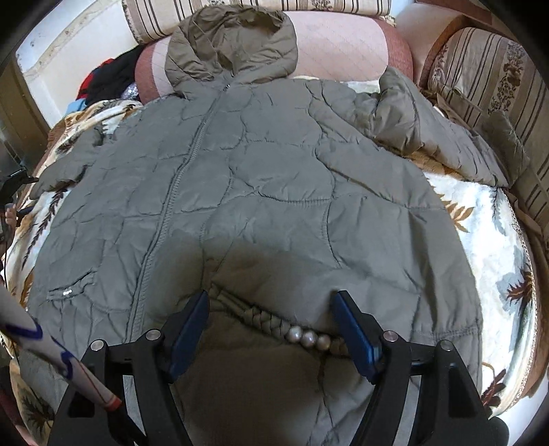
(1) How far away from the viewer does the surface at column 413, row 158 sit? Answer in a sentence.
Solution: That's 23.4 centimeters.
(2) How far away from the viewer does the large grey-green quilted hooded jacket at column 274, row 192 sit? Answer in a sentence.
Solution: That's 17.4 centimeters.
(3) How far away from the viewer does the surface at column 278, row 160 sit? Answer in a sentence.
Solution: That's 20.0 centimeters.
